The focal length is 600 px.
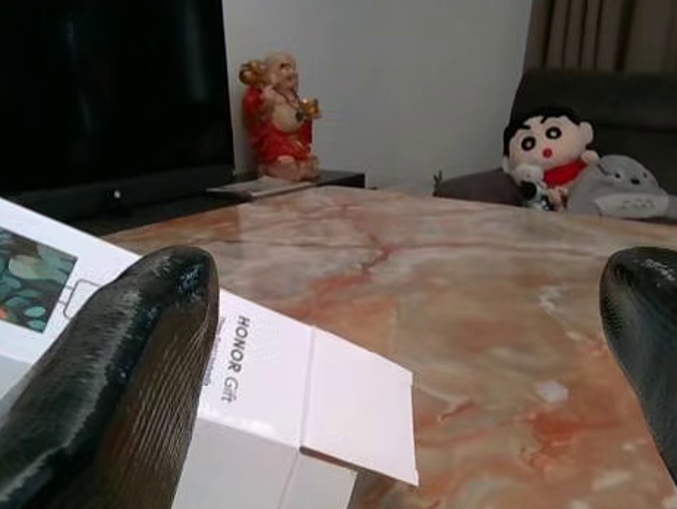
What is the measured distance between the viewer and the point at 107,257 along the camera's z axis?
9.03 inches

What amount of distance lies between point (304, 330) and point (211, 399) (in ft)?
0.256

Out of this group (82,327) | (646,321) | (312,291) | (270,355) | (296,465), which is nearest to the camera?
(82,327)

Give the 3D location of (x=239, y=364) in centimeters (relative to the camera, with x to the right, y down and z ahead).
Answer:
(-3.9, 4.2, 22.5)

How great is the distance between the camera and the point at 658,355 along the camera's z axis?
8.5 centimetres

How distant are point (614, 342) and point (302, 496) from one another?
0.459 feet

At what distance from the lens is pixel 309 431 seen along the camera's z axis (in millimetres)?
217

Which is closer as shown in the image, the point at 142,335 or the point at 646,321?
the point at 142,335

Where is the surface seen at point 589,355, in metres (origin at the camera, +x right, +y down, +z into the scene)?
(0.167, 0.067, 0.394)

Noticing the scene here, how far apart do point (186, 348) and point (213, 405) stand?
0.414 feet

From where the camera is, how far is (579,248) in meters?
0.637

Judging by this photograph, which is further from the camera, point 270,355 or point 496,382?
point 496,382

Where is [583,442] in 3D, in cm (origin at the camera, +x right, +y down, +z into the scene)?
(12.6, 9.7, 30.2)

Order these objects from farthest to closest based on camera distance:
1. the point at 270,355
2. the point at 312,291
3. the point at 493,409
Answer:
the point at 312,291
the point at 493,409
the point at 270,355

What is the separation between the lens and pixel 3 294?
19.0 cm

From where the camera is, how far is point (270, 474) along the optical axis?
0.201 meters

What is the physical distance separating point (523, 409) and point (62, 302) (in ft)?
0.820

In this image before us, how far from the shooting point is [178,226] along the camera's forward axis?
0.762 metres

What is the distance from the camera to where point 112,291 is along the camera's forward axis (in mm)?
75

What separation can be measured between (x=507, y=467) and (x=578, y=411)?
0.073 metres

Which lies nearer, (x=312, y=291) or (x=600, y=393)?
(x=600, y=393)

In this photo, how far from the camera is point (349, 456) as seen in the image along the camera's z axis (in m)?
0.220

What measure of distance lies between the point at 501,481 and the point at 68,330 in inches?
9.85
